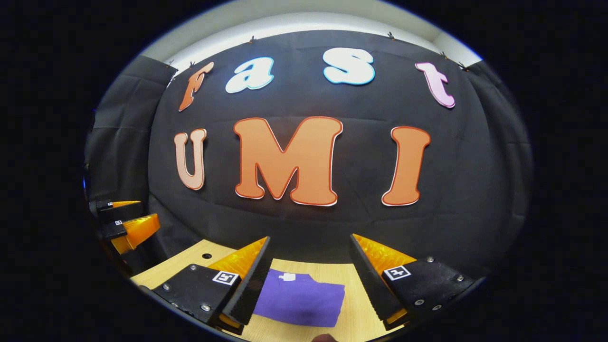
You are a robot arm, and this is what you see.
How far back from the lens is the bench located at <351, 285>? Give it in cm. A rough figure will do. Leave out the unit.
42
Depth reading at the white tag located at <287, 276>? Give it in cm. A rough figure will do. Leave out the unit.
48
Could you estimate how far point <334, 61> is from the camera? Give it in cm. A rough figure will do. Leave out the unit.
36
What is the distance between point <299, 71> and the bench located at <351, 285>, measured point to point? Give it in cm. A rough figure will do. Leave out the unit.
88
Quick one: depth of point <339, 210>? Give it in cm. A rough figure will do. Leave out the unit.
46
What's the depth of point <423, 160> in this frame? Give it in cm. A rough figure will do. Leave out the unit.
38
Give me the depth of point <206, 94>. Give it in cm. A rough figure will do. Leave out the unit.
46
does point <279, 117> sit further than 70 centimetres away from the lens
No
